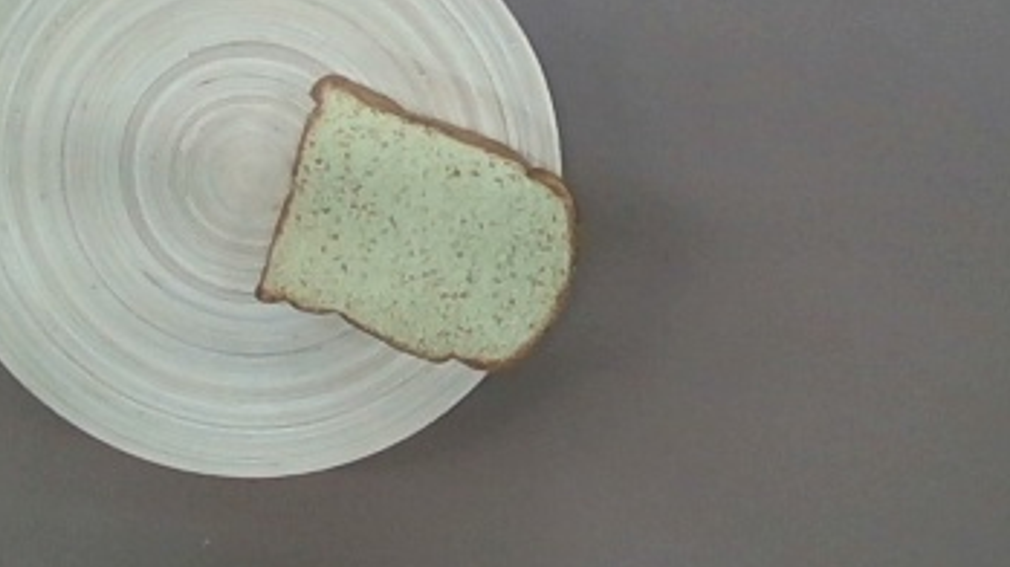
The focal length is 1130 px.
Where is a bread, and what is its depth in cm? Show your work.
Pixel: (421, 232)
Endpoints: (293, 184), (564, 285)
Apparent size = √((564 − 293)² + (285 − 184)²) = 289 px
Physical size ≈ 13.8 cm
Distance from the camera = focal length × physical size / apparent size = 1130 × 13.8 / 289 = 54.0 cm
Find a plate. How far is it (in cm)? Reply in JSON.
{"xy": [131, 65], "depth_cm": 53.8}
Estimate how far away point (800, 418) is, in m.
0.605
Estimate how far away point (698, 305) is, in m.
0.589
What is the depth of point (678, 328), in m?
0.592
